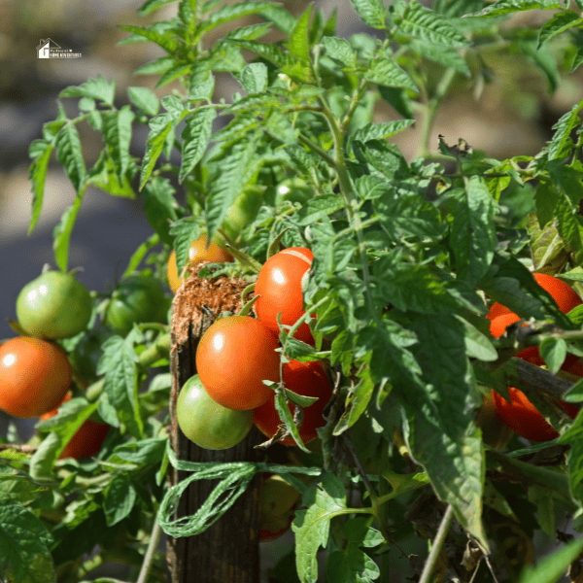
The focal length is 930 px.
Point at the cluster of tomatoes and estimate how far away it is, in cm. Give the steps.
Position in the image: (255, 363)
Edges: (216, 447), (307, 249)
Size in pixels = √((307 - 216)² + (447 - 249)²) = 218 px
Physical size ≈ 14.6 cm
Distance = focal length × physical size / size in pixels = 930 × 14.6 / 218 = 62.3 cm
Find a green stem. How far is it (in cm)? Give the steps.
Position in the image: (349, 203)
Edges: (329, 110), (376, 320)
Size in pixels = √((376 - 329)² + (320 - 110)²) = 215 px
Physical size ≈ 13.2 cm
Distance = focal length × physical size / size in pixels = 930 × 13.2 / 215 = 57.1 cm
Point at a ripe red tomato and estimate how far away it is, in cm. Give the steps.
Position in the image: (284, 291)
Edges: (278, 334), (286, 249)
Size in pixels = √((286 - 278)² + (334 - 249)²) = 85 px
Physical size ≈ 5.7 cm
Distance = focal length × physical size / size in pixels = 930 × 5.7 / 85 = 62.4 cm
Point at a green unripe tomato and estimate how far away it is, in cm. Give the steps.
Position in the image: (209, 418)
Edges: (178, 396), (241, 440)
Size in pixels = √((241 - 178)² + (440 - 396)²) = 77 px
Physical size ≈ 5.3 cm
Distance = focal length × physical size / size in pixels = 930 × 5.3 / 77 = 64.0 cm
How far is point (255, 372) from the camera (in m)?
0.61
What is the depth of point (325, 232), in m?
0.55
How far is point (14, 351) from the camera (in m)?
0.84
